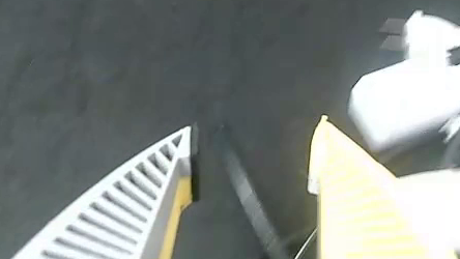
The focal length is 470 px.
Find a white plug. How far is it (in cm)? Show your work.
Location: (403, 101)
Opposite edges: (403, 61), (428, 131)
Size in the image = √((428 − 403)² + (131 − 61)²) = 74 px
Actual size ≈ 3.6 cm
Distance from the camera = focal length × actual size / size in the image = 470 × 3.6 / 74 = 22.9 cm
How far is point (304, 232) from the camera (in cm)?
20.6
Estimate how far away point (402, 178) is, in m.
0.221
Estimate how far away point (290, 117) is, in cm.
23.7
